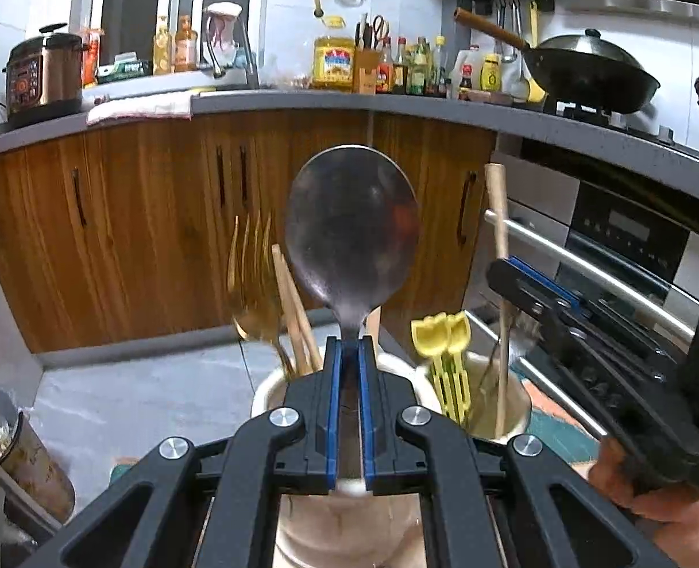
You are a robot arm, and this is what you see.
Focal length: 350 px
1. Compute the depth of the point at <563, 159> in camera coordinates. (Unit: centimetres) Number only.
47
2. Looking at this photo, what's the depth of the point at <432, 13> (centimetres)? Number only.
110
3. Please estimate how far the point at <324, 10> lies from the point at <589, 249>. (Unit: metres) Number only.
1.40
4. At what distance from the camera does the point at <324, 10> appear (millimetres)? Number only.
1160
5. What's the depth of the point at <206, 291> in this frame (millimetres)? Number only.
1002
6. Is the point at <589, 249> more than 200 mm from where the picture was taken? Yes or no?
yes
